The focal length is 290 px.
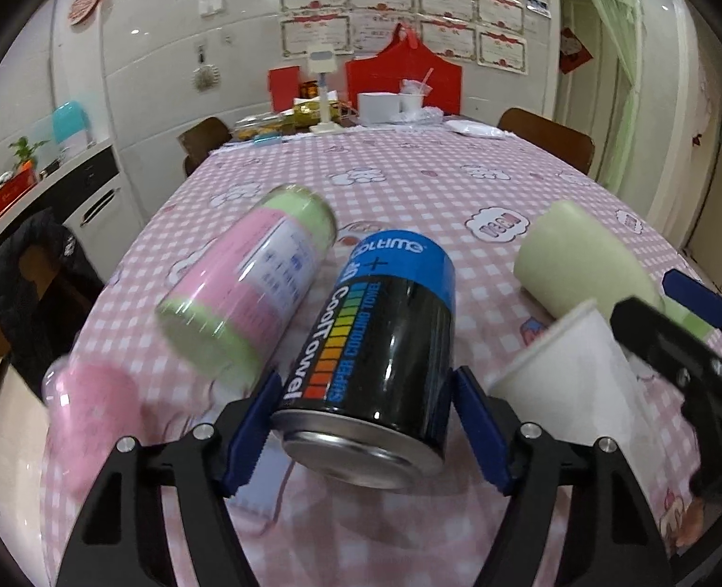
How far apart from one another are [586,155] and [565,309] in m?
0.75

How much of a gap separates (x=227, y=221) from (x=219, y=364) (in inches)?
8.83

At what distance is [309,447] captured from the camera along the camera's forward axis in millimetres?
83

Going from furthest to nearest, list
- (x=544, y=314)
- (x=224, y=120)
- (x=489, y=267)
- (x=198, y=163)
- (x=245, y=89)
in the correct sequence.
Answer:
(x=224, y=120) > (x=245, y=89) > (x=198, y=163) > (x=489, y=267) > (x=544, y=314)

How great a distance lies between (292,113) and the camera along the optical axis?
669 mm

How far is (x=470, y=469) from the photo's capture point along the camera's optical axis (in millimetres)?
115

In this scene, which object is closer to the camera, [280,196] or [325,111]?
[280,196]

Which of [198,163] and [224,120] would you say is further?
[224,120]

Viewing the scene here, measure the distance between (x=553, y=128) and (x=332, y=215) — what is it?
0.89 meters

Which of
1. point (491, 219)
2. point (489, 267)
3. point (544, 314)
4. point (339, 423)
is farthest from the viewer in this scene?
point (491, 219)

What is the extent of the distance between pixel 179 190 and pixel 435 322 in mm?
495

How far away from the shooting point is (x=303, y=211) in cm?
18.3

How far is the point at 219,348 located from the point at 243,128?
0.72 metres

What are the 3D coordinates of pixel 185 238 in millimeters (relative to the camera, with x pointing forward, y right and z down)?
(285, -201, -63)

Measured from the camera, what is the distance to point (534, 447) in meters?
0.06

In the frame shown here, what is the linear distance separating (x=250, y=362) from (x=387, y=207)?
0.762ft

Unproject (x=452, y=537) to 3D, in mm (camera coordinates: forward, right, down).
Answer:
(91, 41, 109)

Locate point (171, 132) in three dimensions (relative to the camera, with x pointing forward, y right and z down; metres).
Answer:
(0.895, -0.803, -0.683)

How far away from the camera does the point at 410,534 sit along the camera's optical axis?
94 millimetres

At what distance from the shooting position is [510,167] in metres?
0.43

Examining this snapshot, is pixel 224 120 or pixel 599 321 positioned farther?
pixel 224 120

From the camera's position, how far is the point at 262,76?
2.770ft

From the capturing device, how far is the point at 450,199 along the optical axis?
32.3 centimetres
